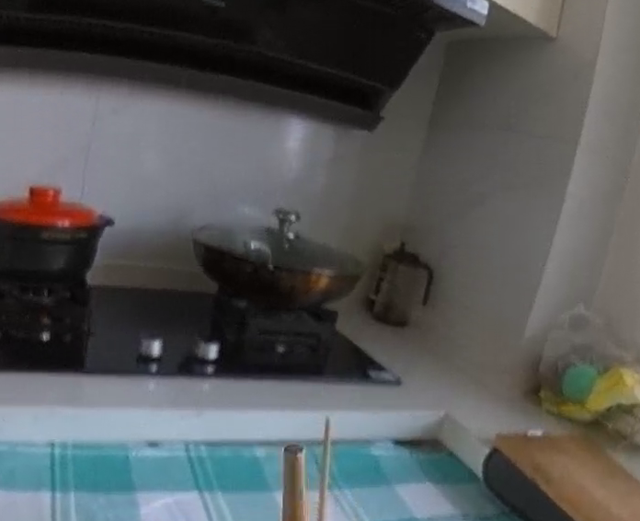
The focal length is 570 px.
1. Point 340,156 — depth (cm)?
Approximately 134.7 centimetres.
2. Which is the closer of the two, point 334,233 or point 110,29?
Point 110,29.
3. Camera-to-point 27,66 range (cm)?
Approximately 92.6 centimetres.
